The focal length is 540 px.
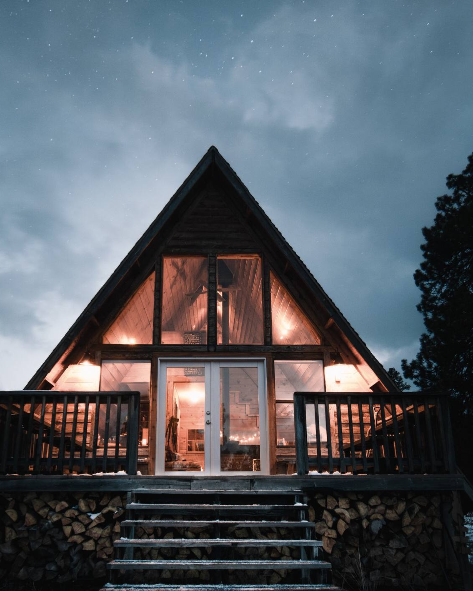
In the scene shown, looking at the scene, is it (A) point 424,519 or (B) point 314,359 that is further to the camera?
(B) point 314,359

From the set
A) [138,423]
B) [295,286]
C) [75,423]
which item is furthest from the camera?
[295,286]

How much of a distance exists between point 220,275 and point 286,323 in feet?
5.51

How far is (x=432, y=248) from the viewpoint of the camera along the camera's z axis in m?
23.9

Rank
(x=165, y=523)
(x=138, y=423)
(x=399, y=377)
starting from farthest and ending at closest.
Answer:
(x=399, y=377) → (x=138, y=423) → (x=165, y=523)

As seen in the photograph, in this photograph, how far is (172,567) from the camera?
585 cm

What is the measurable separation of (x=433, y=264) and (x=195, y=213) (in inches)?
615

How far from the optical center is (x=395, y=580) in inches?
301

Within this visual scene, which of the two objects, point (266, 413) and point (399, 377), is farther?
point (399, 377)

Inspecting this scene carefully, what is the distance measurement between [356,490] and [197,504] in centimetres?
223

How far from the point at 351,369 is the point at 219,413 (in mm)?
2721

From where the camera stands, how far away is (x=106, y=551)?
744 centimetres

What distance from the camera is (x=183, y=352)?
10.6 metres

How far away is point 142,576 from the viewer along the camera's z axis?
7.28 m

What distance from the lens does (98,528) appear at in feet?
24.5

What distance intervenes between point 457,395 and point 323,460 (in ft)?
49.3

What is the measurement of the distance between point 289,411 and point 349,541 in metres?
3.04

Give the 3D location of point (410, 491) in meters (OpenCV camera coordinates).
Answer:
(2.43, 2.72, 7.90)

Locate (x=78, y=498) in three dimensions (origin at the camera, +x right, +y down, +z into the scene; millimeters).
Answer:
(-2215, 2807, 7657)

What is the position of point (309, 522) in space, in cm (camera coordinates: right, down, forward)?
(89, 278, 694)

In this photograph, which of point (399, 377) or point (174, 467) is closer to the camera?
point (174, 467)

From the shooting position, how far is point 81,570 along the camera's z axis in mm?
7344

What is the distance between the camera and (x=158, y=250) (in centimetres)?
1113
